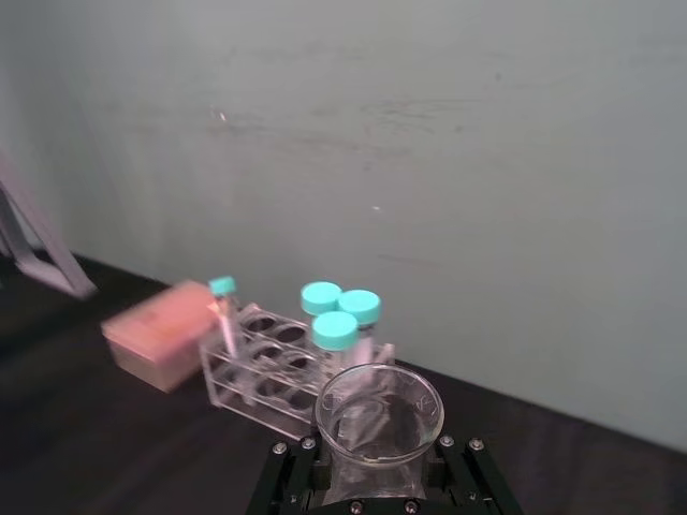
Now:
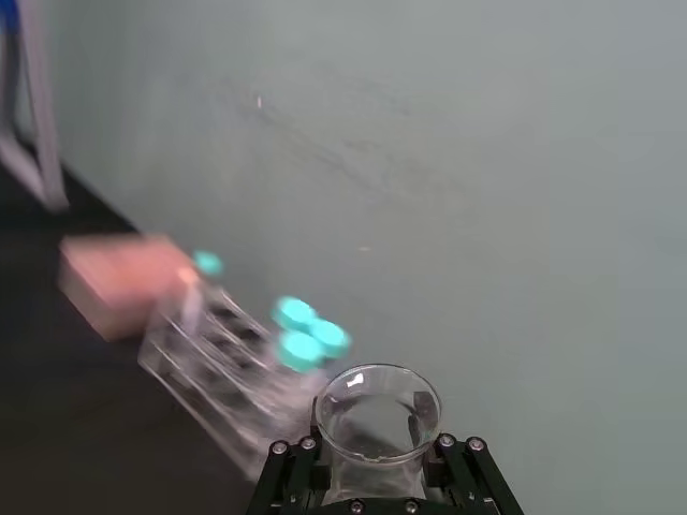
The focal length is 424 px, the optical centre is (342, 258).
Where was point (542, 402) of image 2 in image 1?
[552, 337]
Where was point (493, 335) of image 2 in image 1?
[492, 279]
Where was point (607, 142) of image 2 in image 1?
[576, 57]
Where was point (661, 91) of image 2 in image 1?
out of view
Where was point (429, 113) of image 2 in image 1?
[389, 62]
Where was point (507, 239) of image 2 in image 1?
[490, 179]
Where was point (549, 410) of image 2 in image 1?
[560, 344]
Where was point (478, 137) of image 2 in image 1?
[443, 78]
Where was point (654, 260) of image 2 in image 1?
[642, 171]
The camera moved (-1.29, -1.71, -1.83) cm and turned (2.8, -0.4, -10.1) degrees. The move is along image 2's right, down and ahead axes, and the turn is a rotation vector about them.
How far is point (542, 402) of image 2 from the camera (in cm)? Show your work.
Same point in image 1: (552, 337)
Lens distortion: small
With the camera's turn undone = (552, 337) rotated by (-2.8, 0.4, 10.1) degrees = (539, 395)
Shift in y = 395 − 402 = -7 px, too small to triangulate
Depth by eye ≈ 67.5 cm
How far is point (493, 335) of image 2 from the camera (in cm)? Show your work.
Same point in image 1: (492, 279)
Lens distortion: small
With the camera's turn undone = (492, 279) rotated by (-2.8, 0.4, 10.1) degrees = (488, 326)
Shift in y = 326 − 335 = -9 px, too small to triangulate
Depth by eye ≈ 68.9 cm
